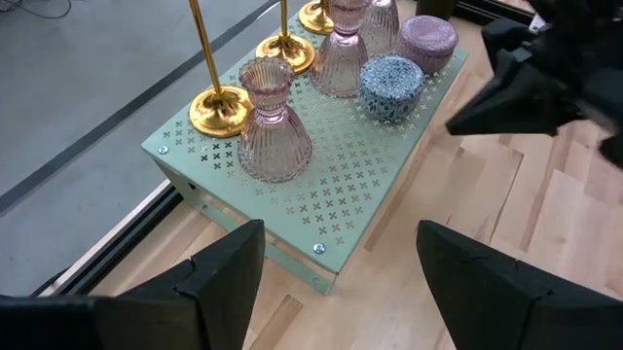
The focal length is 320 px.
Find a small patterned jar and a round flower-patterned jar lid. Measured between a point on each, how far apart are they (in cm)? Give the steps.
Small patterned jar: pixel (392, 76), depth ≈ 29.6 cm
Round flower-patterned jar lid: pixel (429, 33), depth ≈ 33.1 cm
Gap in the image plane ≈ 7.4 cm
Depth gap = 33.1 - 29.6 = 3.5 cm
Total distance = √(gap in the image plane² + depth gap²) = √(7.4² + 3.5²) = 8.2 cm
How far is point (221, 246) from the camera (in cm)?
8.3
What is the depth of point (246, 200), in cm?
26.9
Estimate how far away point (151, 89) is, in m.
1.65
